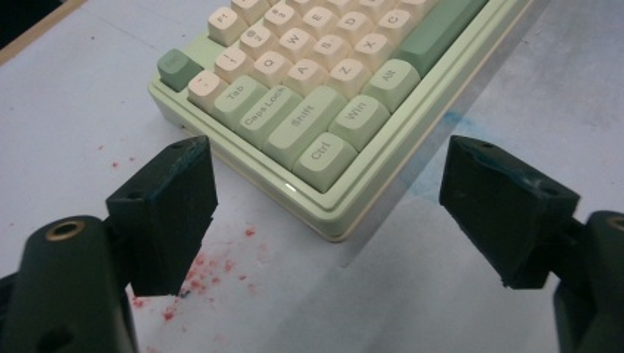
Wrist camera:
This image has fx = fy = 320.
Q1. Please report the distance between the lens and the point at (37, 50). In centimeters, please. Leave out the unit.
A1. 30.3

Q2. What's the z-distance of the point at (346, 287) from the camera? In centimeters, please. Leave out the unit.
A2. 12.9

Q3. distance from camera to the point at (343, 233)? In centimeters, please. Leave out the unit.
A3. 13.5

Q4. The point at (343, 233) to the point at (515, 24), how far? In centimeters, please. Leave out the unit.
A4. 14.8

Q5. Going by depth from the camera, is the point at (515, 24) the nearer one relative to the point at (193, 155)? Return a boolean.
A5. False

